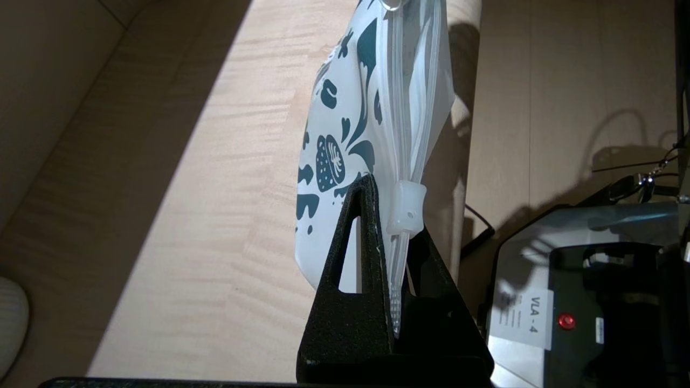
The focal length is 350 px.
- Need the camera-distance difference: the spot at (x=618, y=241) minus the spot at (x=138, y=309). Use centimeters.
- The camera's distance to the spot at (x=618, y=241) is greater than its distance to the spot at (x=138, y=309) by 40.3cm.
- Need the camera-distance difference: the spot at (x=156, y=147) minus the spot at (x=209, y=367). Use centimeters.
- The camera's distance to the spot at (x=156, y=147) is greater than its distance to the spot at (x=209, y=367) by 8.8cm.
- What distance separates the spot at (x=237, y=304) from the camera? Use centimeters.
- The distance from the camera to the spot at (x=237, y=304) is 21.4cm.
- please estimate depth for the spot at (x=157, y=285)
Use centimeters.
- From the viewpoint of this photo, the spot at (x=157, y=285) is 23.4cm away.
